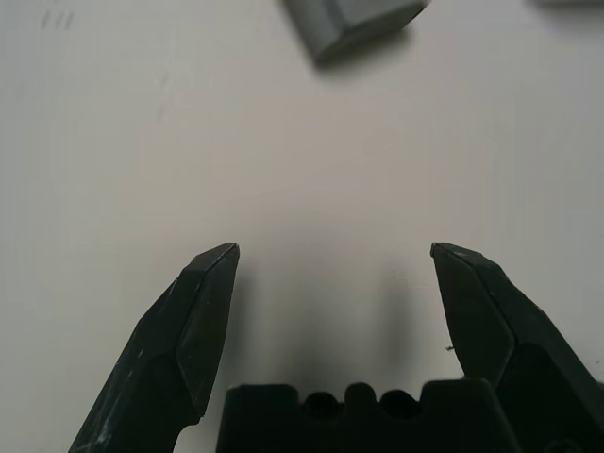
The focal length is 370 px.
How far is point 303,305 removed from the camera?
173 millimetres

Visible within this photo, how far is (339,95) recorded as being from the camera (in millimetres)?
185

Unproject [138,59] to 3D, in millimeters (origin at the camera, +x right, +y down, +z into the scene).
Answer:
(-67, -71, 157)

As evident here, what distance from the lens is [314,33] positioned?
162 mm

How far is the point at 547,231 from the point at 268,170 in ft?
0.572

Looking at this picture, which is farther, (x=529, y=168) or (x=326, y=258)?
(x=529, y=168)

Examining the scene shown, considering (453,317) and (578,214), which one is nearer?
(453,317)

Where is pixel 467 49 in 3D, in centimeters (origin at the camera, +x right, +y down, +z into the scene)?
(9.8, -10.2, 21.1)

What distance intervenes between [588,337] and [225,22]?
0.274 meters

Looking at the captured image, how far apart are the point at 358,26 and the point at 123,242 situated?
5.20 inches

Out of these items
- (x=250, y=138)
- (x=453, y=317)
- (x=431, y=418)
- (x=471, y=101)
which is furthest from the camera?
(x=471, y=101)

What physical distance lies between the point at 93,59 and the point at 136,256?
8.3cm

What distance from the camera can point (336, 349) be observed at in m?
0.177

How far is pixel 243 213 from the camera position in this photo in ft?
0.549

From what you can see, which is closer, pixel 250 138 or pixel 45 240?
pixel 45 240

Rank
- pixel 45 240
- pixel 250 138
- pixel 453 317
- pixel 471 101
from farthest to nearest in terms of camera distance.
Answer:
pixel 471 101, pixel 250 138, pixel 45 240, pixel 453 317

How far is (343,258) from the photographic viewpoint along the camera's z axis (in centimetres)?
18.1

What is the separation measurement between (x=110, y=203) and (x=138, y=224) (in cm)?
1.3

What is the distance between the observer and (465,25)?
0.212 meters

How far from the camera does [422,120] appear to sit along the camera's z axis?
199mm

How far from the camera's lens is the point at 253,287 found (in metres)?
0.167

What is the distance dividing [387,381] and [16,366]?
15.8 centimetres

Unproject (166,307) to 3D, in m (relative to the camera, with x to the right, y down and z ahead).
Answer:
(-0.030, 0.019, 0.087)
